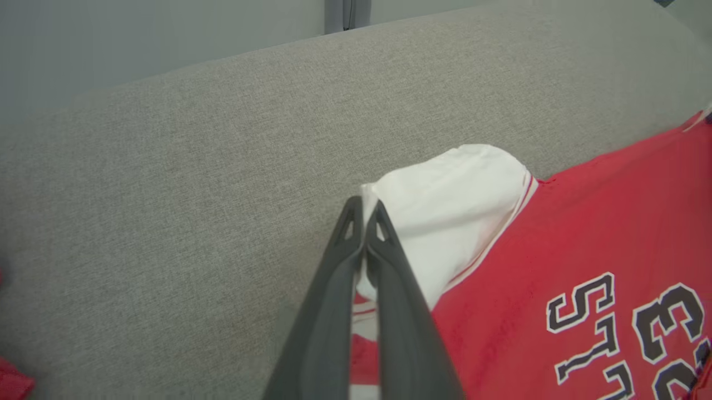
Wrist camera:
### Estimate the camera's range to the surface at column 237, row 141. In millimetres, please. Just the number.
206

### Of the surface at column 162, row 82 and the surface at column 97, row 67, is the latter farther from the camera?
Yep.

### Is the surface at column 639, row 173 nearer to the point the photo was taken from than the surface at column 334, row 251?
Nope.

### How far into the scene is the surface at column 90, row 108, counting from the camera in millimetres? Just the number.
209

